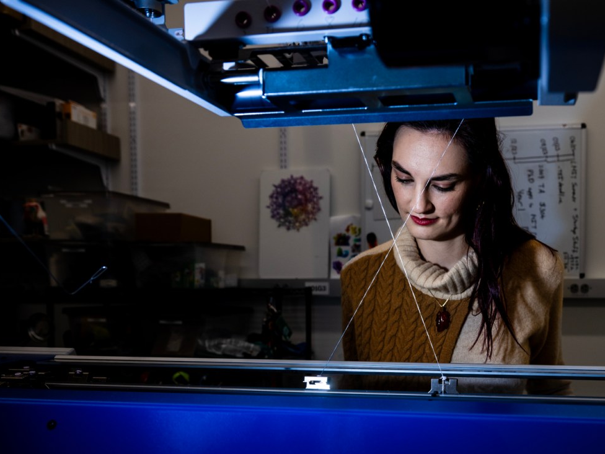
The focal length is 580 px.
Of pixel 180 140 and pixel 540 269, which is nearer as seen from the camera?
pixel 540 269

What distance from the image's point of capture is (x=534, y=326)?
1145 mm

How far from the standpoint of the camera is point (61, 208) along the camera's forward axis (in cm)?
217

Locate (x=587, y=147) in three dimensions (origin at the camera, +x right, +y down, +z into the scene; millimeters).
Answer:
(1008, -279, 2040)

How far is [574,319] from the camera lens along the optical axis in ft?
6.73

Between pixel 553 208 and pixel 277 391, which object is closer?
pixel 277 391

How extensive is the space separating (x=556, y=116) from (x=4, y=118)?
2.02 m

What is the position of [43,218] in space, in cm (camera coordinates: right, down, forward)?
(-97, -3, 216)

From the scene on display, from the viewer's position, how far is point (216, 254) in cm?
220

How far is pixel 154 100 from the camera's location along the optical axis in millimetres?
2450

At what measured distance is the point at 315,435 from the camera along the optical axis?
2.10ft

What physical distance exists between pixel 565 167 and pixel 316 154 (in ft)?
2.96

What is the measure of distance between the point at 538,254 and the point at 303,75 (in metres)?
0.74

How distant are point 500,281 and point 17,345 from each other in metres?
1.58

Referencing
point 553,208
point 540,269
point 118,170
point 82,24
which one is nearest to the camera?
point 82,24

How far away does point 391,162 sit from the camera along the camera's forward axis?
1229mm

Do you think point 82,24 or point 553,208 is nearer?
point 82,24

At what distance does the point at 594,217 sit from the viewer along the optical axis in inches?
80.3

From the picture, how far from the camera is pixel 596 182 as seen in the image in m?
2.03

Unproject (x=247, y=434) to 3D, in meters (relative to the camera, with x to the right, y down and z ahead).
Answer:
(-0.06, 0.23, 0.65)

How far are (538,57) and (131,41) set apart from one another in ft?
1.37

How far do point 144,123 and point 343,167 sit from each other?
2.94ft

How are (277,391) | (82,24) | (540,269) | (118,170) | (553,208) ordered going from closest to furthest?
(82,24), (277,391), (540,269), (553,208), (118,170)
